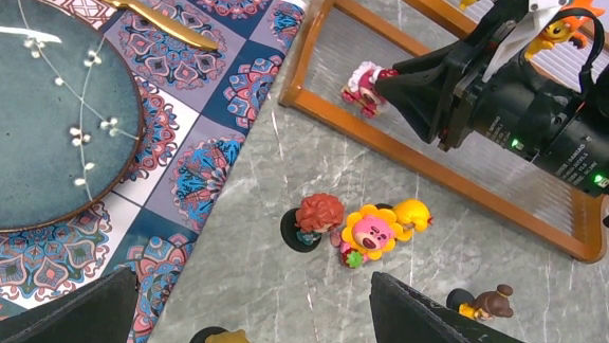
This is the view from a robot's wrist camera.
Estimate depth: the red-haired toy located at x=320, y=212. Roughly is fine. 38 centimetres
Estimate depth: the blue plate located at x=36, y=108. Roughly is fine. 35 centimetres
From the jaws, how far left or right is the blue plate? Roughly is fine. 19 centimetres to the left
Identify whether the red-haired toy located at x=320, y=212 is left or right of the gripper in the image. right
